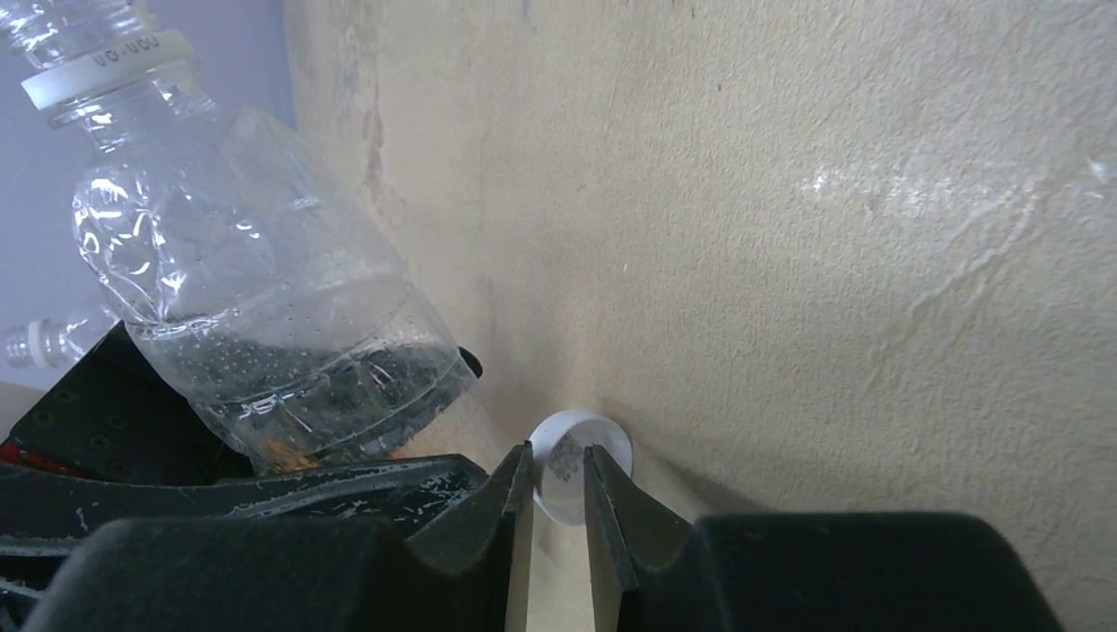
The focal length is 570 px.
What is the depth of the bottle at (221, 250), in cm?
13.0
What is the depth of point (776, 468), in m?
0.120
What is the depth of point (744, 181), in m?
0.116
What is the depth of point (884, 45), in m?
0.089
